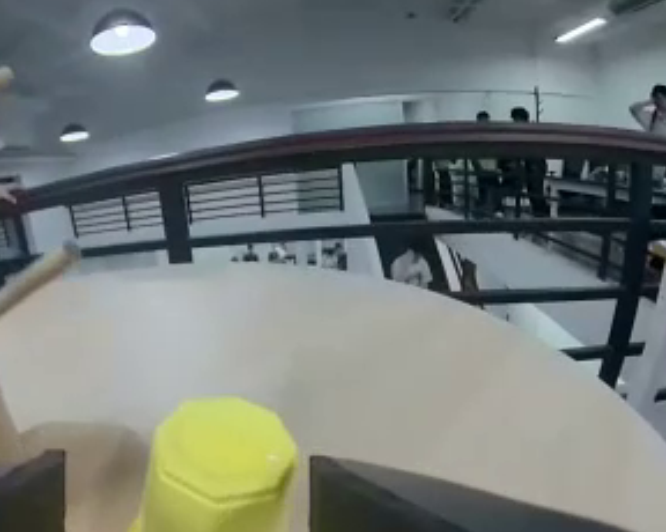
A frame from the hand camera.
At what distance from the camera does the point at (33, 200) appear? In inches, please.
31.3 inches
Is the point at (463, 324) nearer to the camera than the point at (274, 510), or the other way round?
the point at (274, 510)
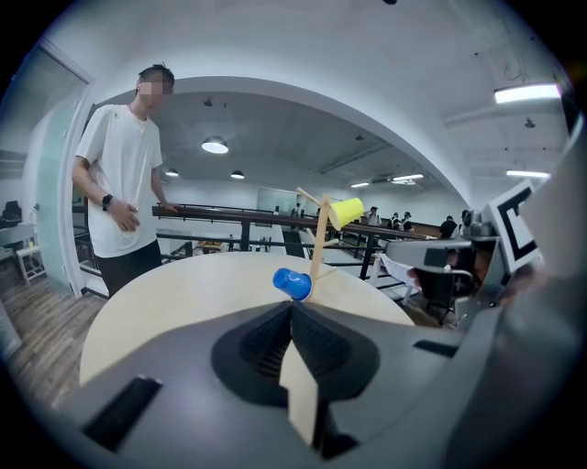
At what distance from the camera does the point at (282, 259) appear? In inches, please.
32.5 inches
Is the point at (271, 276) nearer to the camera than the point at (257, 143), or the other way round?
the point at (271, 276)
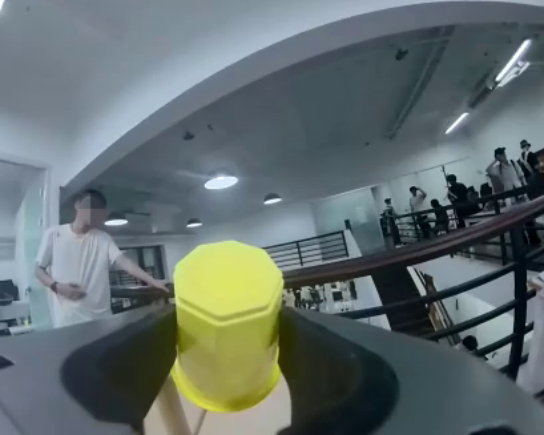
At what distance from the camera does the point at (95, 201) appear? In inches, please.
38.8 inches
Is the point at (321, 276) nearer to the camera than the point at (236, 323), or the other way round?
the point at (236, 323)
